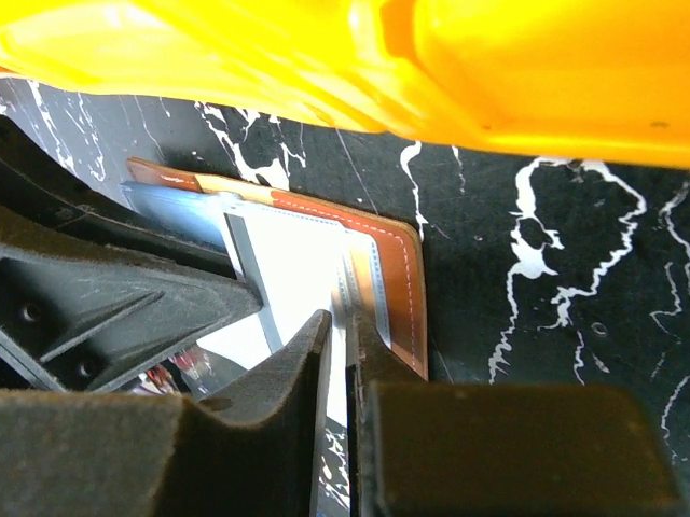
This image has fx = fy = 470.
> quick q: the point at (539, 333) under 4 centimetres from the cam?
no
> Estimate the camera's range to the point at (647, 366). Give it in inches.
The point at (647, 366) sits about 3.7 inches away.
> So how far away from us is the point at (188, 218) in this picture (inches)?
It's 7.5 inches away.
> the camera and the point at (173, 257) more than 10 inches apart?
no
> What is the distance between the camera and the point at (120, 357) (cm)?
Maybe 18.9 centimetres.
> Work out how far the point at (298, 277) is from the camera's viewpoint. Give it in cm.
16.5 centimetres.
